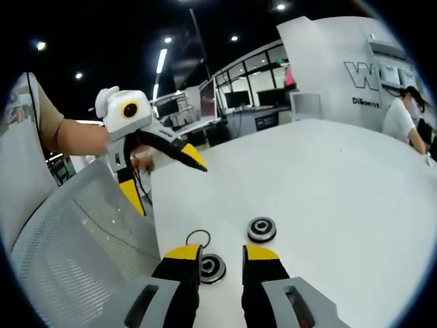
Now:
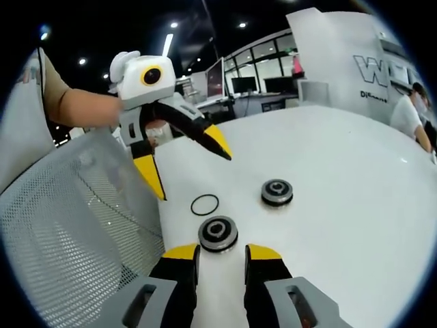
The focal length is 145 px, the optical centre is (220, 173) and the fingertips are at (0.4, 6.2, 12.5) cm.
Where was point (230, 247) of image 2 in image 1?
[220, 278]
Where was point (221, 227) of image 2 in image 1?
[211, 264]
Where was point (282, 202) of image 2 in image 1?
[267, 239]
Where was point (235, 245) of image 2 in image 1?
[225, 277]
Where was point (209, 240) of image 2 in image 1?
[203, 274]
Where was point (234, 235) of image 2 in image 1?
[222, 270]
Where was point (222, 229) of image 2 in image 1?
[212, 266]
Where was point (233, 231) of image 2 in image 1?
[221, 266]
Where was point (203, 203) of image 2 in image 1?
[197, 238]
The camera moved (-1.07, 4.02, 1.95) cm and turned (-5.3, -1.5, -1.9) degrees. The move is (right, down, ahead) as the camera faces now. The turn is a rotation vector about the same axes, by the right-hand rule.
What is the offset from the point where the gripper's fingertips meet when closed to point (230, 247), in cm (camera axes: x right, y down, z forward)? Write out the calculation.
Same point in image 1: (220, 278)
Lens distortion: too large to triangulate
Estimated depth ≈ 13.3 cm
Right of the camera ≈ 1.0 cm
Down from the camera ≈ 7.5 cm
Offset = (right, down, depth) - fingertips = (1.0, 7.5, 13.3) - (0.4, 6.2, 12.5) = (0.6, 1.3, 0.8) cm
Between the fingers? maybe
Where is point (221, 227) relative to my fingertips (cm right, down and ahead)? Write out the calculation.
Same point in image 1: (211, 264)
Lens distortion: too large to triangulate
Estimated depth ≈ 14.4 cm
Right of the camera ≈ 0.1 cm
Down from the camera ≈ 5.6 cm
Offset = (right, down, depth) - fingertips = (0.1, 5.6, 14.4) - (0.4, 6.2, 12.5) = (-0.3, -0.6, 1.9) cm
Between the fingers? no
